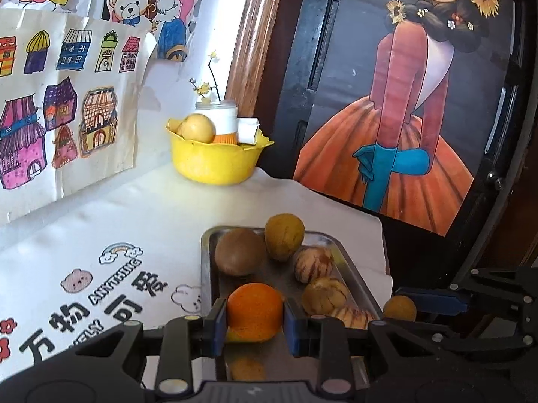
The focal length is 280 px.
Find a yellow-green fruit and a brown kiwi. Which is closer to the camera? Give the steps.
Yellow-green fruit: at (284, 235), depth ≈ 35.0 cm
Brown kiwi: at (239, 251), depth ≈ 31.2 cm
Comparison: 31.2 < 35.0
Closer to the camera: brown kiwi
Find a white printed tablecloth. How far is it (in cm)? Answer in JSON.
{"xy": [65, 241], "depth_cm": 30.4}
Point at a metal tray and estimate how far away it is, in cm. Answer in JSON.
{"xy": [208, 263], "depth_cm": 32.0}
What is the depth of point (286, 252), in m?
0.350
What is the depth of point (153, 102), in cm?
46.0
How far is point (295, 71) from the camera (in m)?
0.696
